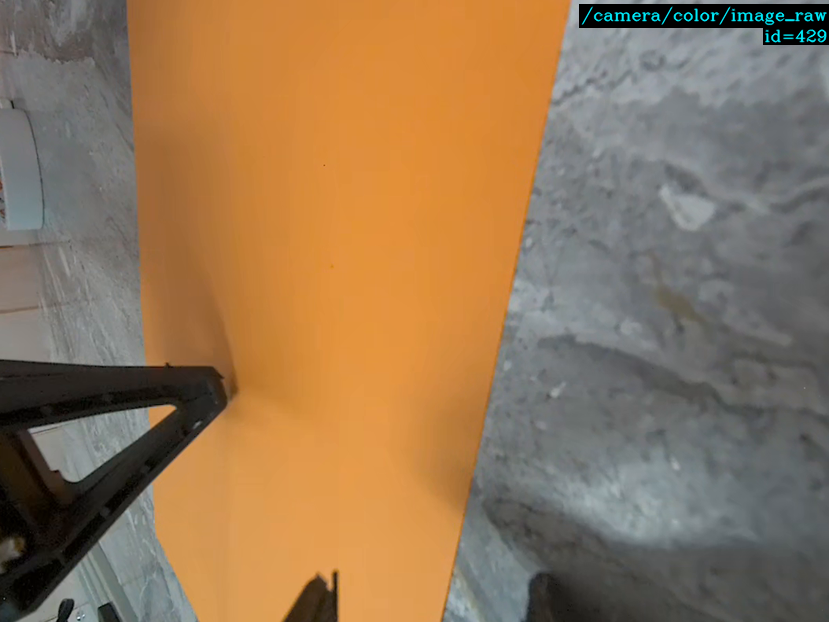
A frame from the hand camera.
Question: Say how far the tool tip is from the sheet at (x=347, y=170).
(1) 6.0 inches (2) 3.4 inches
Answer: (2)

